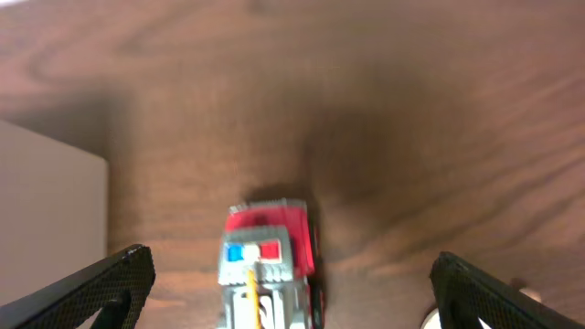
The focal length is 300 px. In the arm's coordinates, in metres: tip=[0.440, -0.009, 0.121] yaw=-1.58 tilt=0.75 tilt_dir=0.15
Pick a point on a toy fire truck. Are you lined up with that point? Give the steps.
Toy fire truck: pixel (269, 255)
Going straight down, the gripper lands at: (312, 265)
Error right in the image ≈ -0.020 m
Error up in the image ≈ 0.005 m
Image right, in the arm's axes = (cos(yaw), sin(yaw)) = (cos(-1.58), sin(-1.58)) = (-0.009, -1.000)
Image up, in the arm's axes = (-sin(yaw), cos(yaw)) = (1.000, -0.009)
Move = error right * image right + error up * image up = -0.020 * (-0.009, -1.000) + 0.005 * (1.000, -0.009) = (0.005, 0.020) m
Goal = tip + move = (0.440, -0.009) + (0.005, 0.020) = (0.445, 0.011) m
Length of the move = sqrt(0.005^2 + 0.020^2) = 0.021 m
Lined up (within 0.02 m)? 0.021 >= 0.02, so no
